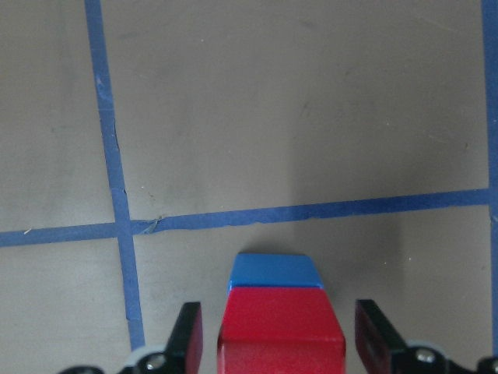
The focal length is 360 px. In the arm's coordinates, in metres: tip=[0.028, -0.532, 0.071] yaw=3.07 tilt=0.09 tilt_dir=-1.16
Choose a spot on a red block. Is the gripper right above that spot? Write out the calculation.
Red block: at (278, 330)
Spot straight below the gripper: (277, 317)
Error right in the image ≈ 0.001 m
Error up in the image ≈ 0.001 m
Image right, in the arm's axes = (cos(yaw), sin(yaw)) = (cos(3.07), sin(3.07)) = (-0.997, 0.072)
Image up, in the arm's axes = (-sin(yaw), cos(yaw)) = (-0.072, -0.997)
Move = error right × image right + error up × image up = 0.001 × (-0.997, 0.072) + 0.001 × (-0.072, -0.997) = (-0.001, -0.001) m
Goal = tip + move = (0.028, -0.532) + (-0.001, -0.001) = (0.027, -0.533) m
Length of the move = √((-0.001)² + (-0.001)²) = 0.001 m
Lined up (within 0.02 m)? 0.001 < 0.02, so yes
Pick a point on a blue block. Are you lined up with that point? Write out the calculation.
Blue block: at (254, 269)
Spot straight below the gripper: (277, 317)
Error right in the image ≈ -0.011 m
Error up in the image ≈ 0.009 m
Image right, in the arm's axes = (cos(yaw), sin(yaw)) = (cos(3.07), sin(3.07)) = (-0.997, 0.072)
Image up, in the arm's axes = (-sin(yaw), cos(yaw)) = (-0.072, -0.997)
Move = error right × image right + error up × image up = -0.011 × (-0.997, 0.072) + 0.009 × (-0.072, -0.997) = (0.010, -0.010) m
Goal = tip + move = (0.028, -0.532) + (0.010, -0.010) = (0.038, -0.542) m
Length of the move = √(0.010² + (-0.010)²) = 0.014 m
Lined up (within 0.02 m)? 0.014 < 0.02, so yes
